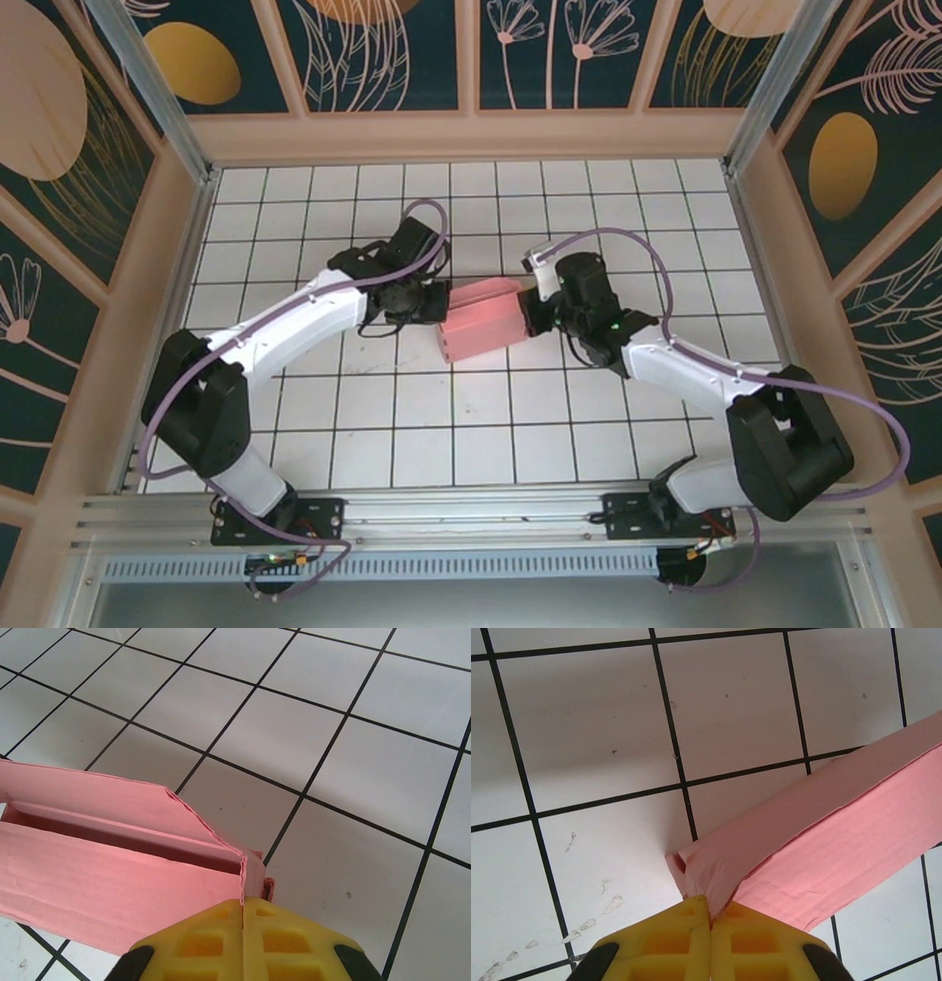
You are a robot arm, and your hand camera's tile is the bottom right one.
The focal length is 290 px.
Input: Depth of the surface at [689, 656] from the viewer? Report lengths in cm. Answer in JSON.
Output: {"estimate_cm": 20.3}
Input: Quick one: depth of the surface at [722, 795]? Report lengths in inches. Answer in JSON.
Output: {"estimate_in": 8.4}
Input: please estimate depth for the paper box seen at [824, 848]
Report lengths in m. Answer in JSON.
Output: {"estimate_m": 0.128}
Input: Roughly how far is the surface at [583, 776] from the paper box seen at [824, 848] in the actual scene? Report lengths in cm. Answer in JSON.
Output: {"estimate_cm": 15.2}
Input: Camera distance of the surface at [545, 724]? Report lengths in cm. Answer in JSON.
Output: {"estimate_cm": 18.4}
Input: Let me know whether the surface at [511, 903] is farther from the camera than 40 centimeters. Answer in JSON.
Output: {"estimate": false}
